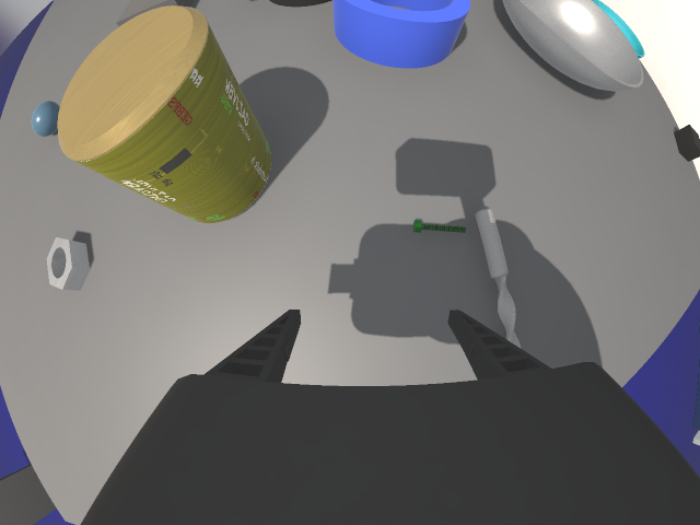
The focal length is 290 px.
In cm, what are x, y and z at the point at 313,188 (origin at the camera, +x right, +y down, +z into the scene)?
(-2.2, -4.5, 17.1)

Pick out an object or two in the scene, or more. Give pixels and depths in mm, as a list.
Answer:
- ball (54, 123): 161 mm
- bowl (580, 39): 184 mm
- bolt (436, 228): 165 mm
- nut (73, 264): 146 mm
- can (166, 117): 70 mm

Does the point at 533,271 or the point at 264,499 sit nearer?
the point at 264,499

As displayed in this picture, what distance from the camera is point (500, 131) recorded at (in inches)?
7.01

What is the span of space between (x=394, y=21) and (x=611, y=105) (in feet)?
0.85

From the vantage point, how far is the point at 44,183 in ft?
0.56

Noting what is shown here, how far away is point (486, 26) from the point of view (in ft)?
0.62

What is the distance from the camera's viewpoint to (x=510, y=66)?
7.30 inches

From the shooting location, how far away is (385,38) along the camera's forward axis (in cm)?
15.4

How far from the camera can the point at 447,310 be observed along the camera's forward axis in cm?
16.6

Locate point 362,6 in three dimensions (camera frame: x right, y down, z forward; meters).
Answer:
(0.008, -0.165, 0.135)

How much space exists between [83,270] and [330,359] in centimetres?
20.2

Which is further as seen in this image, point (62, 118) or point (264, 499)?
point (62, 118)

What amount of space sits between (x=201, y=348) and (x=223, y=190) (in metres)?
0.10

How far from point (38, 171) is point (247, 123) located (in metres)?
0.30

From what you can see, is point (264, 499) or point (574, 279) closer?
point (264, 499)

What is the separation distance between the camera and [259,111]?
0.18m

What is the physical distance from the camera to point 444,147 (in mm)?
176
